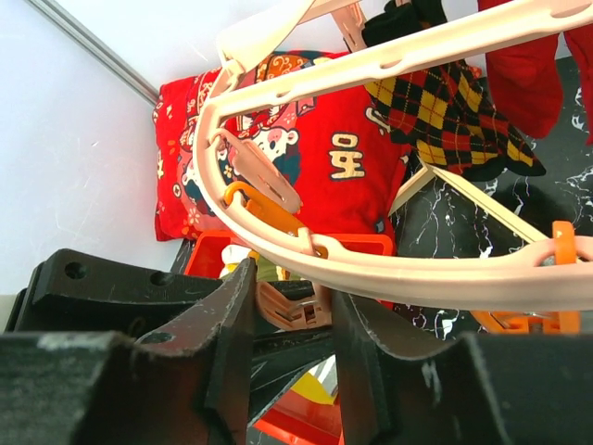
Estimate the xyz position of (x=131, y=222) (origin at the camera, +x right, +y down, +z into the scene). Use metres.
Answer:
(-0.423, -0.011, 0.903)

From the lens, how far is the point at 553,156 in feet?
1.66

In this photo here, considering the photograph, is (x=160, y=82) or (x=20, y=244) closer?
(x=20, y=244)

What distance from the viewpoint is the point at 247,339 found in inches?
4.58

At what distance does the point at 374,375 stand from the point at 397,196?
55.2 centimetres

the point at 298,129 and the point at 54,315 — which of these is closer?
the point at 54,315

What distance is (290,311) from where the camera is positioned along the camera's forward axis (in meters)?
0.15

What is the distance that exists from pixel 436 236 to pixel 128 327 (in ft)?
1.59

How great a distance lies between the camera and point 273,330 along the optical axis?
0.515ft

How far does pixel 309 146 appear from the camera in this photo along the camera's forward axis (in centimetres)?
58.9

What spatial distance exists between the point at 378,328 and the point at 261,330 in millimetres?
84

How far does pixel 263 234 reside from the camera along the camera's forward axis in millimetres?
129

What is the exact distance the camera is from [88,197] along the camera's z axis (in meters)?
0.82

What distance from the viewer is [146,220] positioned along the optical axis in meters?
0.94

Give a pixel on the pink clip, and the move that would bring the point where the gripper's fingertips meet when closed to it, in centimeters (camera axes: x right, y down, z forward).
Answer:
[310,306], offset (0.6, 1.5, 0.7)

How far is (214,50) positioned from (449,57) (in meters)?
0.72

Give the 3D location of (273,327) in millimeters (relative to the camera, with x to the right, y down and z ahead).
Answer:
(-11, 43, 156)

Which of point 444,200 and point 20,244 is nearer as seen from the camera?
point 444,200
